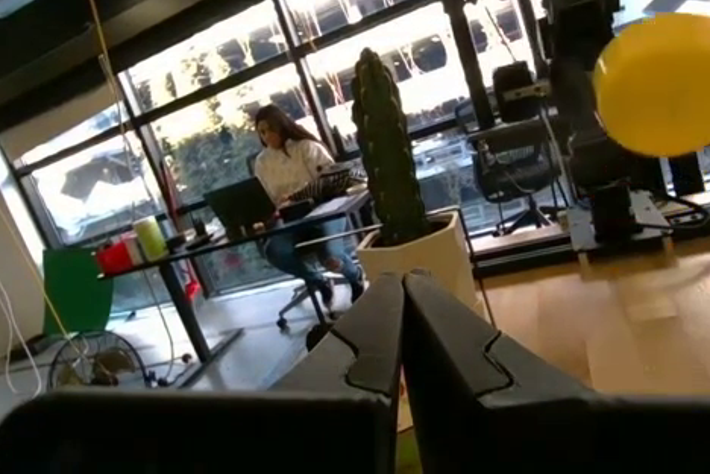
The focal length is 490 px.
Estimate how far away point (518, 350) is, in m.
0.07
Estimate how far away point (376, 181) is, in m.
0.61
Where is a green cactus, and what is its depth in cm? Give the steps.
Pixel: (376, 108)
Endpoints: (361, 151), (409, 140)
Size in pixels = √((409 − 361)² + (151 − 140)²) = 49 px
Actual size ≈ 6.0 cm
Distance = focal length × actual size / size in pixels = 490 × 6.0 / 49 = 60.0 cm
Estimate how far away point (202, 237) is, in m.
2.45
